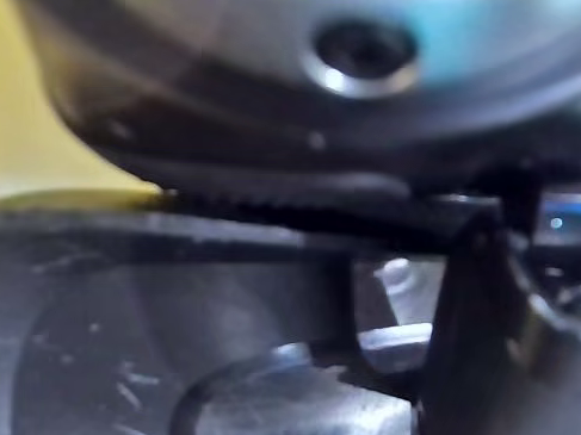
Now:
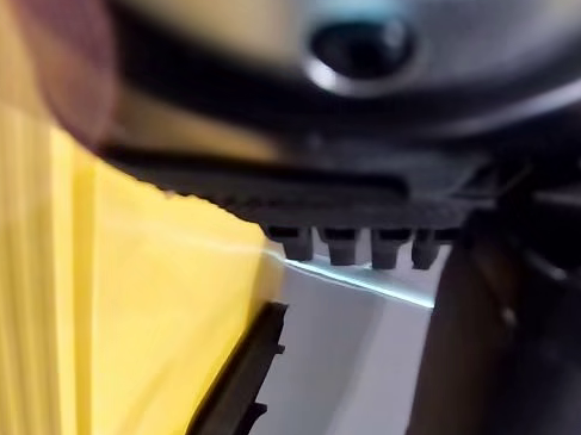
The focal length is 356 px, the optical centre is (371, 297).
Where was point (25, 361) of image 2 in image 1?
out of view
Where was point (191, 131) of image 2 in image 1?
moved
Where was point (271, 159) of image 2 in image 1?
on the gripper
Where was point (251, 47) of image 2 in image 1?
moved
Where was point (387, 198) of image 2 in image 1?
on the gripper
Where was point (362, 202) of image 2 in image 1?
on the gripper
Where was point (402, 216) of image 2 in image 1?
on the gripper
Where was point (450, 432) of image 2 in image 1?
on the gripper
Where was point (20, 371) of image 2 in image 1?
out of view
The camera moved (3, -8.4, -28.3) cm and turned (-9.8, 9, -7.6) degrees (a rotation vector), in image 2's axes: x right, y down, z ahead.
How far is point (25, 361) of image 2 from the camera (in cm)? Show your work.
In image 1: out of view, so can't triangulate
Depth: about 13.3 cm
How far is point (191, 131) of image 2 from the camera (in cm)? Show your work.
In image 1: it moved, so can't triangulate
Depth: about 5.2 cm
